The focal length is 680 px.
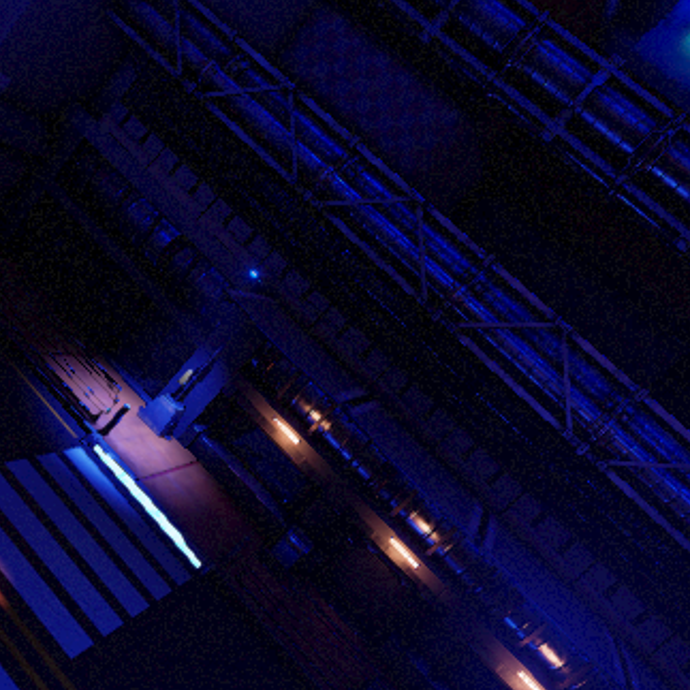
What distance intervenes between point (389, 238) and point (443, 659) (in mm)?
12481

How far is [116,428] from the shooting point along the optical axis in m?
19.4

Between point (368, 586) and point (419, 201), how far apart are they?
11579 mm

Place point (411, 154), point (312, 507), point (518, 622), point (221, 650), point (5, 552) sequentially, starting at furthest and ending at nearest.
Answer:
1. point (411, 154)
2. point (312, 507)
3. point (518, 622)
4. point (221, 650)
5. point (5, 552)

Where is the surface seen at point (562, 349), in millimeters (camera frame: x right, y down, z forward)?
(5377, 153, 17780)

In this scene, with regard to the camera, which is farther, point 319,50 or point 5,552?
point 319,50

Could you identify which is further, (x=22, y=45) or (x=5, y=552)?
(x=22, y=45)

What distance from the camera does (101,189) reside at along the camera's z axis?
75.2ft

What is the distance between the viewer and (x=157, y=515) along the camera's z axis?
17.5 meters

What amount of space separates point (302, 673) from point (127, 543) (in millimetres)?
5495

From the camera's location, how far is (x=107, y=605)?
44.9 ft

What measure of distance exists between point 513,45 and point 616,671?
17643 millimetres

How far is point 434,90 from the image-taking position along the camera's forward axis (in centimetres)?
2362

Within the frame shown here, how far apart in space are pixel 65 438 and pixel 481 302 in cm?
1163

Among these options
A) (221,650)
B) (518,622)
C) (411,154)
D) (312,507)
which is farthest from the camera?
(411,154)

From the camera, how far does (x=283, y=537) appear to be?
19878 mm

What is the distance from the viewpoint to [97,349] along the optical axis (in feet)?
74.1

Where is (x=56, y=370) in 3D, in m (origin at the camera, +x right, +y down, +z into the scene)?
(-8.59, 0.78, 19.48)

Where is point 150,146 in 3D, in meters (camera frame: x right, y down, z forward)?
(-6.53, -6.51, 22.32)

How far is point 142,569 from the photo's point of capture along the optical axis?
50.8 feet

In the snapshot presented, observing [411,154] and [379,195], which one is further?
[411,154]

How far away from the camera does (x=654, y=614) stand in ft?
61.4

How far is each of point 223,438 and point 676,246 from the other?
48.5ft
